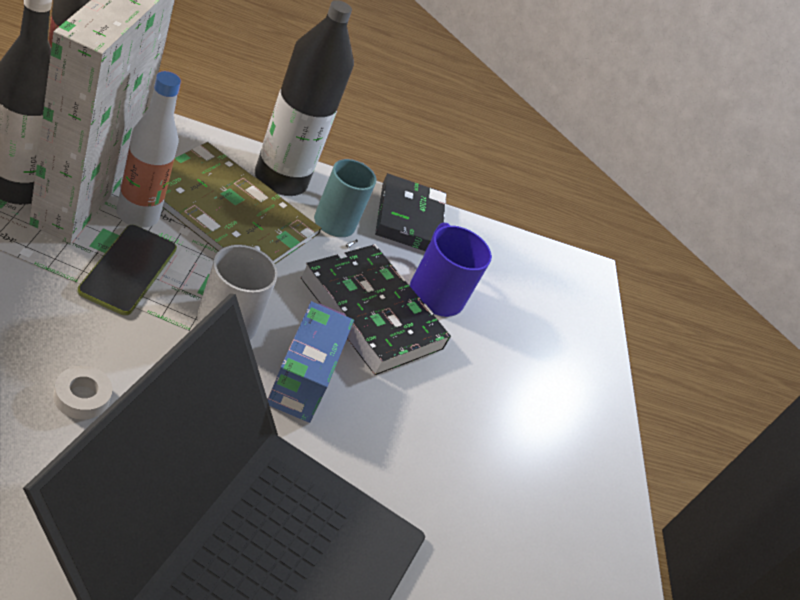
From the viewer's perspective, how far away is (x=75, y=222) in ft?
4.143

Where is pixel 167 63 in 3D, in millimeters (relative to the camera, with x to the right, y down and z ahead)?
(-758, -771, 3172)

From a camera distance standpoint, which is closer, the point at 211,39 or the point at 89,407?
the point at 89,407

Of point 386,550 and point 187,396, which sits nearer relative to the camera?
point 187,396

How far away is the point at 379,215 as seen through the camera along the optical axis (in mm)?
1534

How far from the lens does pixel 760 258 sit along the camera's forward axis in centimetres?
333.2

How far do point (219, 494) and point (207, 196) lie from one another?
19.91 inches

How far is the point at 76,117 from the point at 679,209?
272.8 cm

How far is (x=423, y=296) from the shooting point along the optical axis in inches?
56.35

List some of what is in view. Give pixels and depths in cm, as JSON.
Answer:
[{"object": "box", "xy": [409, 212], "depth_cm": 154.7}, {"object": "phone", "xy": [127, 270], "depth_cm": 127.6}]

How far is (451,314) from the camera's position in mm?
1447

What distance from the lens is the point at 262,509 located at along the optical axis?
1.100 metres

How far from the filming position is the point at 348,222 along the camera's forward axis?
146.5 centimetres

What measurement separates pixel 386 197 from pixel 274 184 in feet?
0.597

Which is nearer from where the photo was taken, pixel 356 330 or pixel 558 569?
pixel 558 569

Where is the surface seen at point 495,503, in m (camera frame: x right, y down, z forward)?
(0.122, 0.259, 1.240)

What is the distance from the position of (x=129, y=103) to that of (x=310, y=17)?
2560 mm

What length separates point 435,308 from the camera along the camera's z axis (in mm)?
1434
